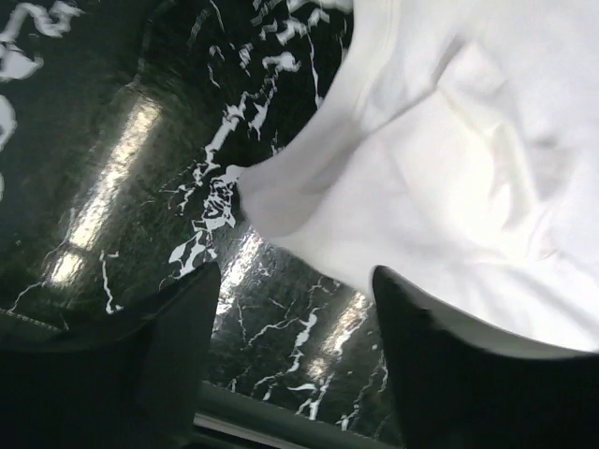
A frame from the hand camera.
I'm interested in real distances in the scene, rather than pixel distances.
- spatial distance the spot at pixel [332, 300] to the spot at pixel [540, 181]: 8 inches.
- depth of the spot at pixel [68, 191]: 9 inches.
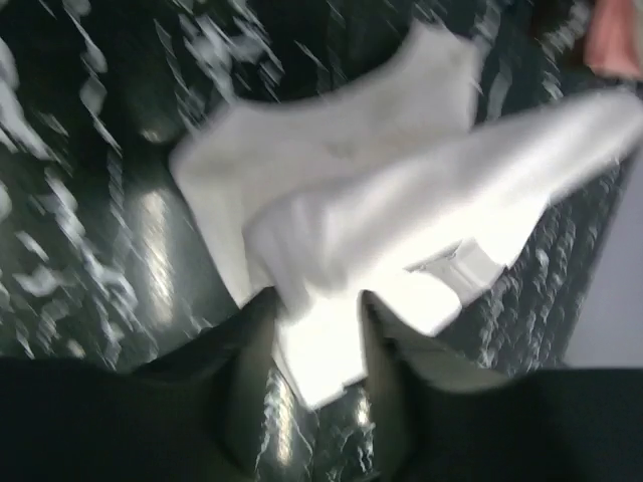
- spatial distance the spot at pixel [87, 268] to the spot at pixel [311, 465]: 12 inches.
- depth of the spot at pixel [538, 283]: 20 inches.
